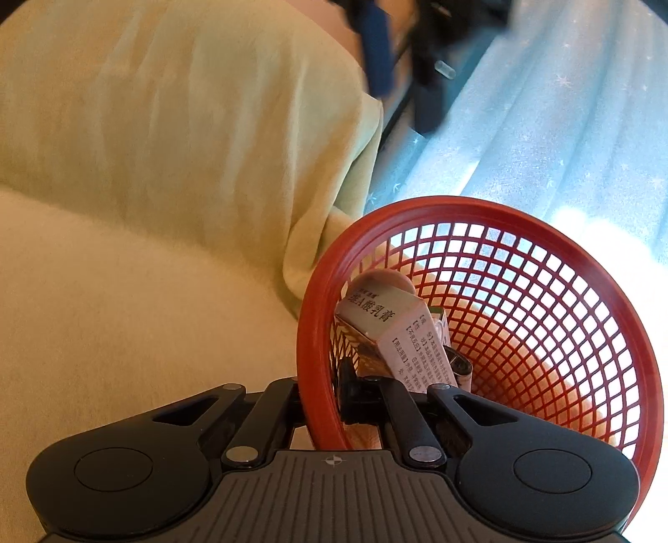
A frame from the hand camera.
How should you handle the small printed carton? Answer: Grip it gently by its sides so the thin cardboard isn't crushed.
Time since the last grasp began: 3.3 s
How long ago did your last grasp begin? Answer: 3.3 s ago
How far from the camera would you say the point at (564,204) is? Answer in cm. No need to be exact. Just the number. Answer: 39
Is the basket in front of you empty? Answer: No, there are several items inside it, including a small box.
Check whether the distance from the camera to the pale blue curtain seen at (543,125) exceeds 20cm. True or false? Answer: true
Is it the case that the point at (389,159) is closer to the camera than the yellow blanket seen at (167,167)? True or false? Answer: false
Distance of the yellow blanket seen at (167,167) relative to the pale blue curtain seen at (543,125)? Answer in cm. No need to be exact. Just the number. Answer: 60
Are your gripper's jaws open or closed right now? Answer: Slightly open, around the basket's rim
